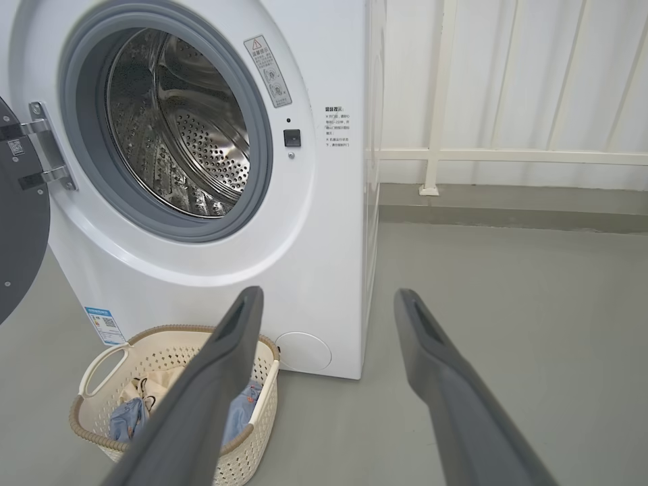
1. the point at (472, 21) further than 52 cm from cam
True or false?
True
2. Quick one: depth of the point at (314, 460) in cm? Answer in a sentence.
It's roughly 50.8 cm from the lens.
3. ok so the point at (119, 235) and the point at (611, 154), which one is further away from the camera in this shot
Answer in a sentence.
That would be the point at (611, 154).
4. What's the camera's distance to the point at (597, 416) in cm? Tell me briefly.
54.1 cm, roughly.
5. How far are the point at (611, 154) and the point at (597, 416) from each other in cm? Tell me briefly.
~86.2 cm
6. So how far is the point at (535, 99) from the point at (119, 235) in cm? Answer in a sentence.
I'd say 119.3 cm.
